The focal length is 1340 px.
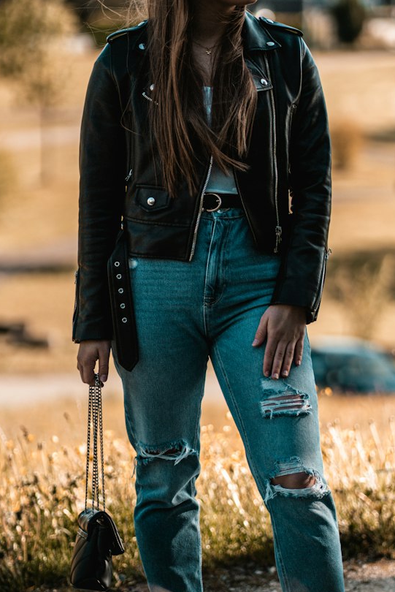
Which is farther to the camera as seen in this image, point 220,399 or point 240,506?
point 220,399

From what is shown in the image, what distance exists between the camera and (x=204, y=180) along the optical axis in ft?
10.5

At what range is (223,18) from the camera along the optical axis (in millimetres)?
3268

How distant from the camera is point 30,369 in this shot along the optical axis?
25.4 m

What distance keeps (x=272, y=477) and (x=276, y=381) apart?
0.23 m

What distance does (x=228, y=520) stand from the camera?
4.48 m

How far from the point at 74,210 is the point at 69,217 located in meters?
0.29

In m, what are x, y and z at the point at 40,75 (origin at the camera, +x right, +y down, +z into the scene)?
(-6.70, -9.40, 57.52)

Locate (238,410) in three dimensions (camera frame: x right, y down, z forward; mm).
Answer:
(98, 275, 3227)

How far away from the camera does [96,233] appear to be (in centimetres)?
332

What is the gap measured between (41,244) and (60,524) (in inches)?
1510

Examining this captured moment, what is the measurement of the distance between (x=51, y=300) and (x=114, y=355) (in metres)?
30.6

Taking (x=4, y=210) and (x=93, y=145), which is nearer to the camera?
(x=93, y=145)

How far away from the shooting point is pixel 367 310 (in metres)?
26.9

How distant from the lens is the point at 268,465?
3.16m

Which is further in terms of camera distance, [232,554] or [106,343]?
[232,554]

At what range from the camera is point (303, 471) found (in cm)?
314

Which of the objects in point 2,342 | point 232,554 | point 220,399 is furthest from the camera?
point 2,342

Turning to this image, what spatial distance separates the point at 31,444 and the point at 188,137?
277 centimetres

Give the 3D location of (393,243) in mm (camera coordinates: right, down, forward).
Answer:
(5941, -1586, 40560)

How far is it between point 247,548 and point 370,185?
1871 inches

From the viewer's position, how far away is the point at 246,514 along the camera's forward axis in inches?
177

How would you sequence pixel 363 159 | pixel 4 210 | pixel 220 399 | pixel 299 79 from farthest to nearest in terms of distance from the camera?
pixel 363 159 → pixel 4 210 → pixel 220 399 → pixel 299 79
